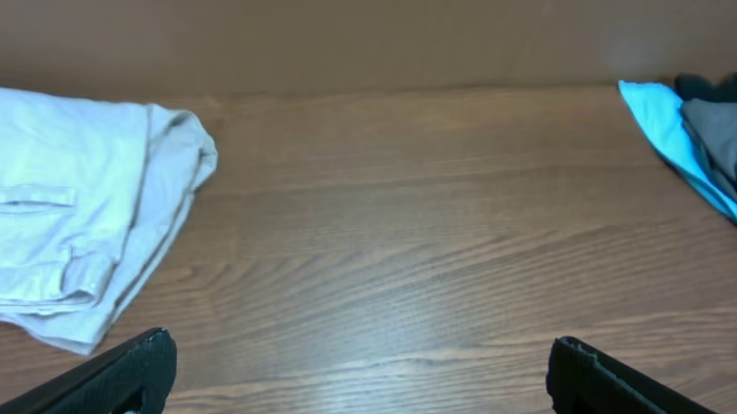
Q1. Could you work out the distance between the point at x=278, y=335 and the point at x=109, y=378, in meters? Answer in JSON.
A1. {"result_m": 0.338}

Q2. Between the point at x=489, y=131 and the point at x=689, y=45, what's the distance, in meters? Answer in JSON.
A2. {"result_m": 0.377}

Q3. From where this photo was taken, how far away is the point at x=603, y=104, in meters? Answer in JSON.
A3. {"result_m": 0.643}

Q4. Could you check if the point at x=278, y=335 is closer to the camera than 0.8 meters? Answer in JSON.
A4. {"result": true}

Q5. Which of these two is further from the camera: the point at x=270, y=156, the point at x=109, y=378? Answer in JSON.
A5. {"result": "point at x=270, y=156"}

